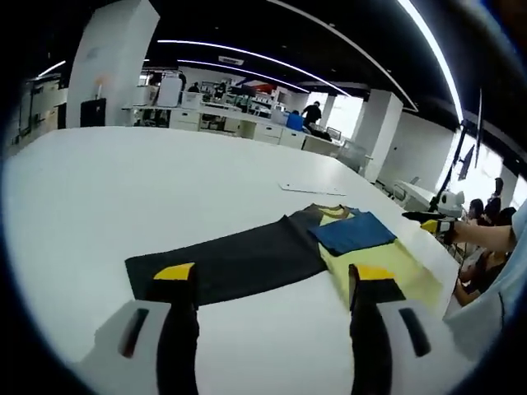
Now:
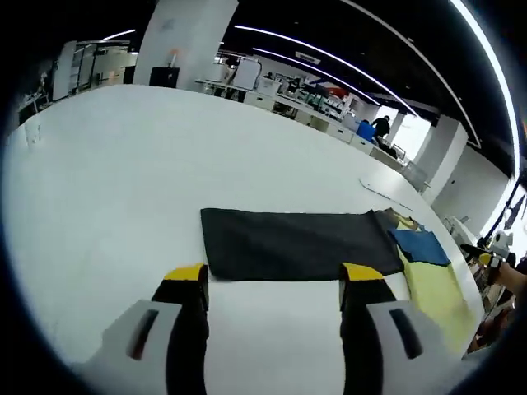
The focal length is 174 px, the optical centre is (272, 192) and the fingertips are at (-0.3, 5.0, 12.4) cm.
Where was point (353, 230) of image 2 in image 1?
[265, 243]
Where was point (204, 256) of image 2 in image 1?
[135, 297]
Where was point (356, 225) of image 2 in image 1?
[269, 236]
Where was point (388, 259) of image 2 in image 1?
[309, 261]
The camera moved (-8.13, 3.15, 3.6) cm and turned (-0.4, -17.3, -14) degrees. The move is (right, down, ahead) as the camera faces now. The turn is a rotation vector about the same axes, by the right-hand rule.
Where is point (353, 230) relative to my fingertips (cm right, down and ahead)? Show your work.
In image 1: (265, 243)
Lens distortion: too large to triangulate
Depth by eye ≈ 26.5 cm
Right of the camera ≈ 13.7 cm
Down from the camera ≈ 6.5 cm
Offset = (right, down, depth) − fingertips = (13.7, 6.5, 26.5) − (-0.3, 5.0, 12.4) = (14.0, 1.5, 14.1) cm
If I closed now, would that point be between the fingertips? no
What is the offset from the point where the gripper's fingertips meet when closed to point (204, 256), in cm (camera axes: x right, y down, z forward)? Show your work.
In image 1: (135, 297)
Lens distortion: too large to triangulate
Depth by eye ≈ 14.9 cm
Right of the camera ≈ -6.4 cm
Down from the camera ≈ 6.1 cm
Offset = (right, down, depth) − fingertips = (-6.4, 6.1, 14.9) − (-0.3, 5.0, 12.4) = (-6.1, 1.1, 2.5) cm
If I closed now, would that point be between the fingertips? no
